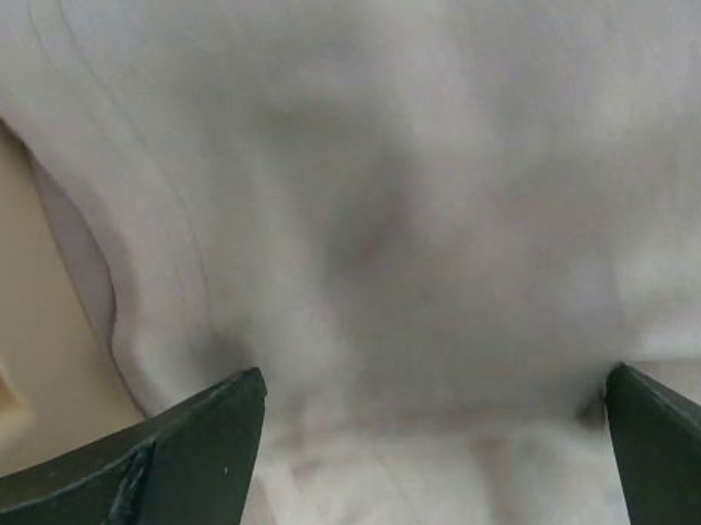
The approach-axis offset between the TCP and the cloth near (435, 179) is 30 mm.
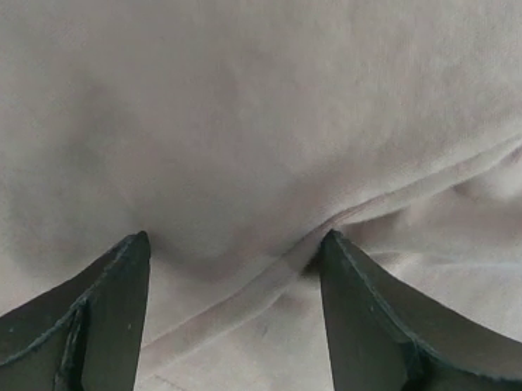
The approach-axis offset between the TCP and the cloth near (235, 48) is 20 mm.
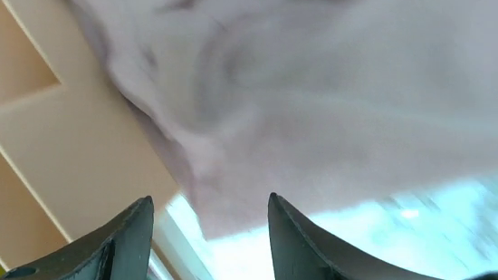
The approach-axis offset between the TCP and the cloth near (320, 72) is 46 mm.
